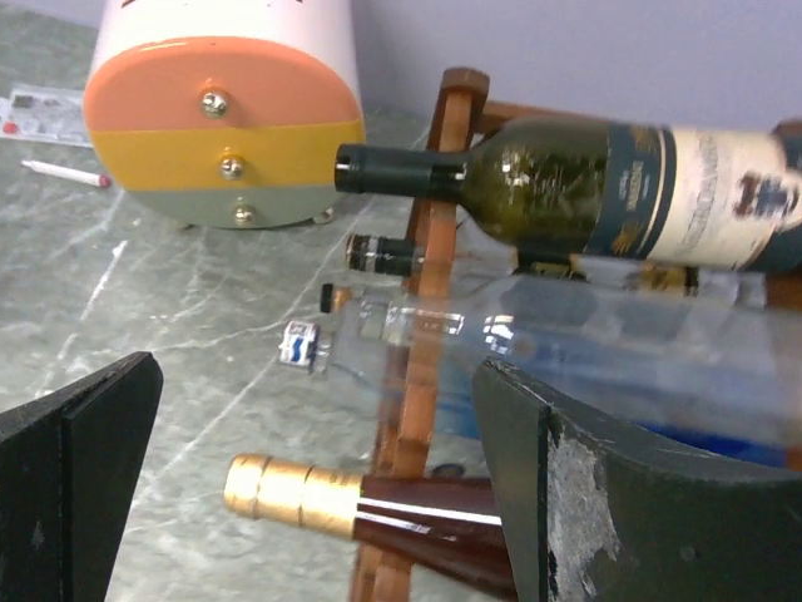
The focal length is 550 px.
### If the robot picked up the gold-capped bottle, which horizontal direction would it need to carry it to reach the cream label? Return JSON.
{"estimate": "right"}

### Which vertical direction in the frame gets the cream label over to the gold-capped bottle? Return JSON.
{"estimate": "down"}

### gripper goes 5.5 cm forward, fingertips past the cream label? Return JSON.
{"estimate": false}

